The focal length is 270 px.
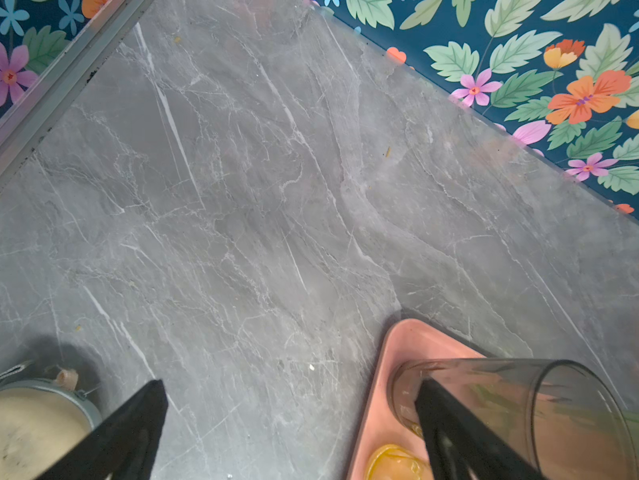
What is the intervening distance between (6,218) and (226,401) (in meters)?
0.227

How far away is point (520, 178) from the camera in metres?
0.436

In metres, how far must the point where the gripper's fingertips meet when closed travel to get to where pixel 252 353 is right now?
0.159

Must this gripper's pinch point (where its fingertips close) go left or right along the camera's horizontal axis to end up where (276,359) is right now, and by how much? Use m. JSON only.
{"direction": "left", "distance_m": 0.032}

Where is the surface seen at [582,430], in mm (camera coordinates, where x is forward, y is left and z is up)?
(184, -166, -112)

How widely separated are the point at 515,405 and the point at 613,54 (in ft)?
1.455

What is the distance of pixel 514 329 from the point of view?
0.353 meters

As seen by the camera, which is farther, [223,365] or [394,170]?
[394,170]

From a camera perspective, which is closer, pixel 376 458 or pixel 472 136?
pixel 376 458

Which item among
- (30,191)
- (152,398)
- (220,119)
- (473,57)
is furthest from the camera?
(473,57)

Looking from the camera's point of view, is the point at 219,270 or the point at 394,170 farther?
the point at 394,170

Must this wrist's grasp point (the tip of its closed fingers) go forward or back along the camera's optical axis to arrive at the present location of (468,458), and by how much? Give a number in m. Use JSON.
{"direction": "back", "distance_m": 0.023}

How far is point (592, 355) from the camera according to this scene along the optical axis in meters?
0.391

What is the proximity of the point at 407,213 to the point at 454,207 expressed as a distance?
0.077 m

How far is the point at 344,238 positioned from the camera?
300mm

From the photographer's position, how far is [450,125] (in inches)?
16.26

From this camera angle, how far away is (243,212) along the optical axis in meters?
0.267

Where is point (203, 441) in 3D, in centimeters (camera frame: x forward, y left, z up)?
(20.8, 9.4, -15.1)

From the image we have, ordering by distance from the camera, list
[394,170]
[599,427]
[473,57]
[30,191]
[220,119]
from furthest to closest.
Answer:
[473,57], [394,170], [220,119], [30,191], [599,427]

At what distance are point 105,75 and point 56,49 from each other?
0.297ft

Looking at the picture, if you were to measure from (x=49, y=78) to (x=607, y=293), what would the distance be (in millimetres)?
759

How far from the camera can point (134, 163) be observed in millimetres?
242

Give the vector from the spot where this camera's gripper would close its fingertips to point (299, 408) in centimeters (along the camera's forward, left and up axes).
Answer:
(14.6, 1.1, -9.1)

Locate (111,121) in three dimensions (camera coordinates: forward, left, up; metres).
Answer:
(0.244, 0.202, 0.108)

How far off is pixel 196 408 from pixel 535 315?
0.415 meters

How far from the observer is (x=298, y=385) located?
245 millimetres

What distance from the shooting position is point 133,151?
0.801ft
